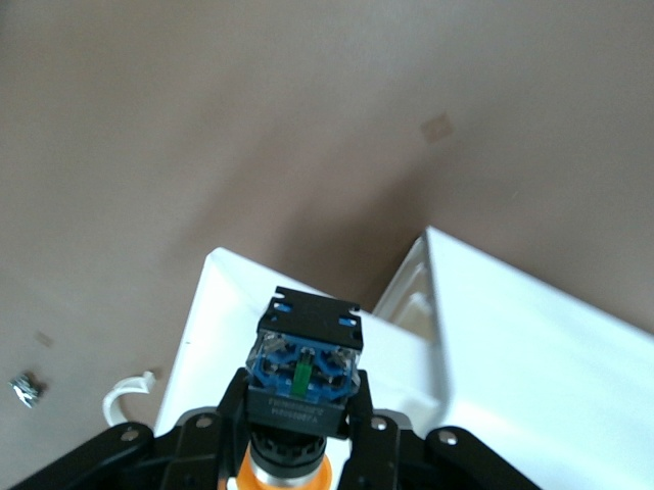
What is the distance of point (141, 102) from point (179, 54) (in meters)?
0.07

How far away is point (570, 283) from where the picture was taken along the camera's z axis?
47.3 cm

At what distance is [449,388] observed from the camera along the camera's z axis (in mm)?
219

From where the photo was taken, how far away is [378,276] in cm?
50.7

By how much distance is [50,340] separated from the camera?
0.65 meters

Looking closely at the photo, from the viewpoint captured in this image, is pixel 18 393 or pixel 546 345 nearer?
pixel 546 345

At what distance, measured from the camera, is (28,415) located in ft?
2.46

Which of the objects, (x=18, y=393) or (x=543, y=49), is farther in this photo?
(x=18, y=393)

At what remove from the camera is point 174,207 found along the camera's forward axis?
0.51m

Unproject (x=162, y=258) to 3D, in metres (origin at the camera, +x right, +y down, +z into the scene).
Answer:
(-0.230, 0.017, 0.545)

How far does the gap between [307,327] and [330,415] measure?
0.03 metres

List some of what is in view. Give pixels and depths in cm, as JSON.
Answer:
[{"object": "strip", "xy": [114, 396], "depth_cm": 67.5}]

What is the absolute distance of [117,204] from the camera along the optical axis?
0.52 meters

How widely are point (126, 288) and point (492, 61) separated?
0.55m

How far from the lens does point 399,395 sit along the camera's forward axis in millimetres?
226

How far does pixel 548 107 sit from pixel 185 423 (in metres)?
0.43

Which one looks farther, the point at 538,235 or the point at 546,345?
the point at 538,235

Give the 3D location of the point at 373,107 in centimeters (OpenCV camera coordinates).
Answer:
(4.7, -14.9, 42.2)
